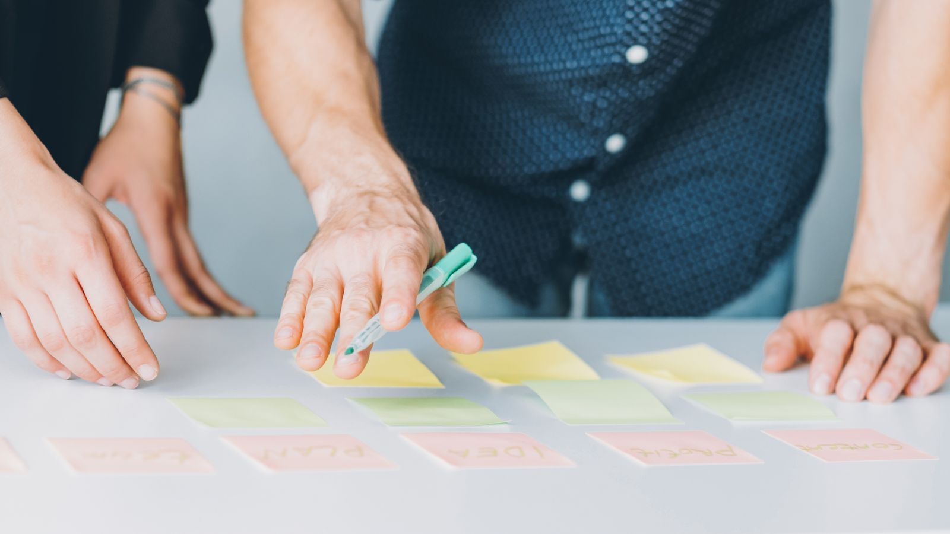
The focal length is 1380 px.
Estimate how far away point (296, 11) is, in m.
1.060
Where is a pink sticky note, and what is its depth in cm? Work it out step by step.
Location: (309, 451)
Endpoints: (221, 438), (394, 464)
Size in the image = √((394 - 221)² + (464 - 438)²) = 175 px
Physical size ≈ 9.3 cm
Distance from the camera = focal length · physical size / size in the image = 1380 · 9.3 / 175 = 73.3 cm
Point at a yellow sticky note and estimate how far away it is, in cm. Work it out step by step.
Location: (691, 366)
Endpoints: (609, 358), (761, 377)
Size in the image = √((761 - 609)² + (377 - 358)²) = 153 px
Physical size ≈ 10.9 cm
Distance from the camera = focal length · physical size / size in the image = 1380 · 10.9 / 153 = 98.3 cm
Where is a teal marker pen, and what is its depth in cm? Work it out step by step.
Location: (426, 289)
Endpoints: (344, 353), (471, 249)
Size in the image = √((471 - 344)² + (353 - 249)²) = 164 px
Physical size ≈ 9.9 cm
Distance from the camera = focal length · physical size / size in the image = 1380 · 9.9 / 164 = 83.3 cm
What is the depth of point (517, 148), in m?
1.181
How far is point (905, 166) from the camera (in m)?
1.091
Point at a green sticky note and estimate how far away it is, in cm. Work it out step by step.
Location: (248, 412)
Endpoints: (168, 399), (326, 422)
Size in the image = √((326 - 168)² + (422 - 399)²) = 160 px
Physical size ≈ 9.2 cm
Distance from the camera = focal length · physical size / size in the image = 1380 · 9.2 / 160 = 79.3 cm
